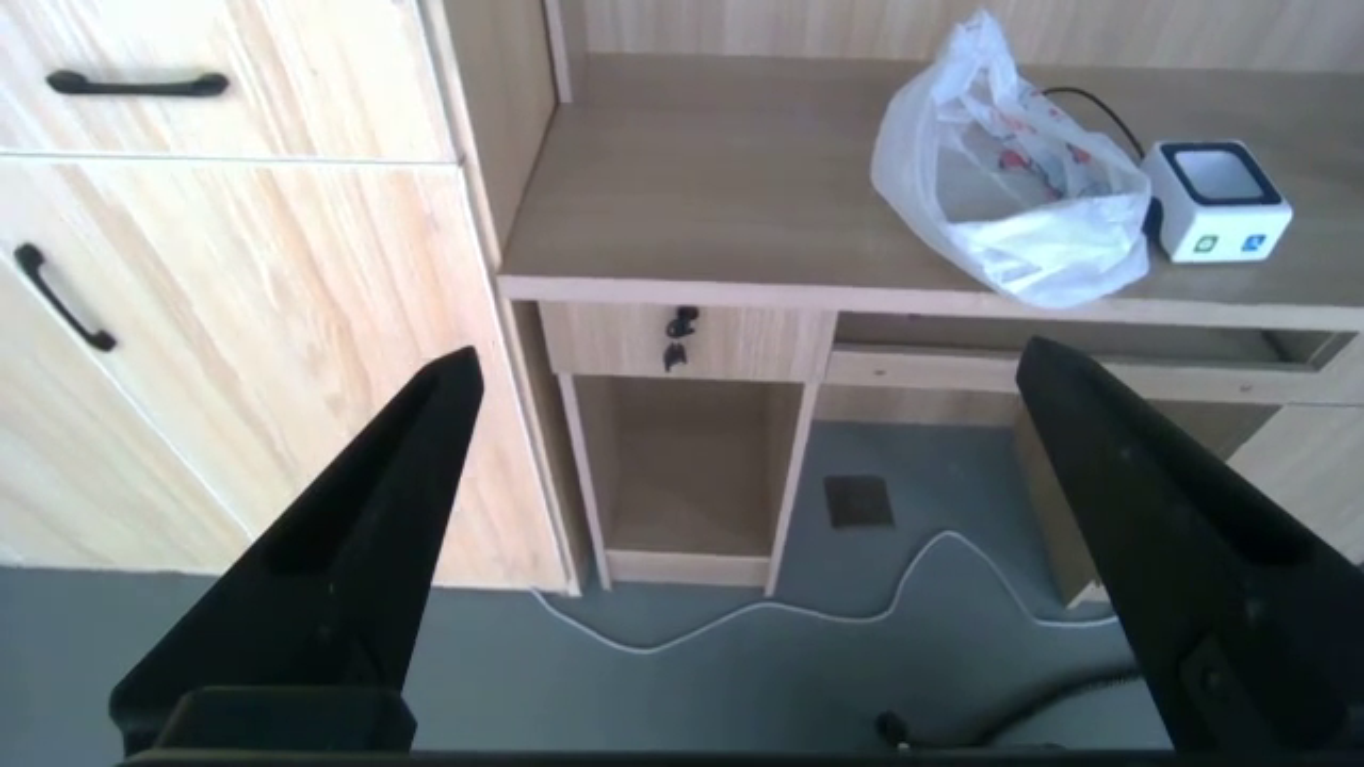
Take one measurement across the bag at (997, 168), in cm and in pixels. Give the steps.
True size ≈ 28.6 cm
Opposite edges: (911, 81), (1116, 289)
Size in pixels = √((1116 - 911)² + (289 - 81)²) = 292 px
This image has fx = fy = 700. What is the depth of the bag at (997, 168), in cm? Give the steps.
Depth = focal length · true size / size in pixels = 700 · 28.6 / 292 = 68.6 cm
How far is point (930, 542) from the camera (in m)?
1.197
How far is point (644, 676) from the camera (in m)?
1.057
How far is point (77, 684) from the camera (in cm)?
101.4
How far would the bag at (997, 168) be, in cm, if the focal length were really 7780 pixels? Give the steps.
Depth = focal length · true size / size in pixels = 7780 · 28.6 / 292 = 762.0 cm
